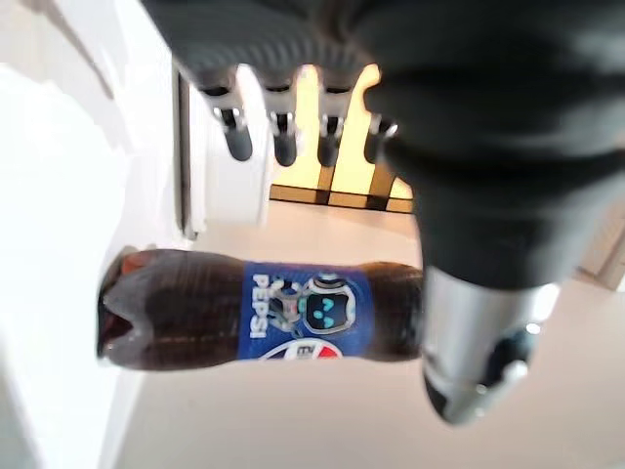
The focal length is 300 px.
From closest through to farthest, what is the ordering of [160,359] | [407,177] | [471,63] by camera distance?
[471,63]
[407,177]
[160,359]

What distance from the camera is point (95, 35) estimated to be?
129 mm

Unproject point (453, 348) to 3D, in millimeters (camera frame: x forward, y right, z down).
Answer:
(91, 40, 28)

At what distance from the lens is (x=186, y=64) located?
8.7 cm

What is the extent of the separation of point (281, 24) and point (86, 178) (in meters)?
0.12

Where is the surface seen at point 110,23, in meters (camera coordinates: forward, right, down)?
(0.143, -0.099, -0.109)

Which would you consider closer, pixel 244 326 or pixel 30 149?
pixel 30 149

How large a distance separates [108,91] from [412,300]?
0.20 meters

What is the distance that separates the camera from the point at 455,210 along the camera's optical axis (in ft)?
0.21

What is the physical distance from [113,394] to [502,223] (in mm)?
237

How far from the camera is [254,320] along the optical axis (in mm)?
170

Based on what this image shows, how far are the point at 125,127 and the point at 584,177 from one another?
0.692 ft

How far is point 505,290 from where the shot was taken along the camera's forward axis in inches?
2.94

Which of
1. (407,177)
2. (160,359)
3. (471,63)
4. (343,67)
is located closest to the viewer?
(471,63)

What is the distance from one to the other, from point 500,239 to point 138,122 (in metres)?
0.22

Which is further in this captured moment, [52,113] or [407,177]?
[52,113]

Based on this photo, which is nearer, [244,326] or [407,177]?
[407,177]

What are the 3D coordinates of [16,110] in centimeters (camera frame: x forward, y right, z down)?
(8.7, -8.7, -4.1)

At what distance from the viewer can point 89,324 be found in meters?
0.15

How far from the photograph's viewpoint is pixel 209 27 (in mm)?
71

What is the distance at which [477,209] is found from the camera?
0.207ft

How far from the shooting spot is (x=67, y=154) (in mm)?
119

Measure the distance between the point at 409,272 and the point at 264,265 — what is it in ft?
0.33
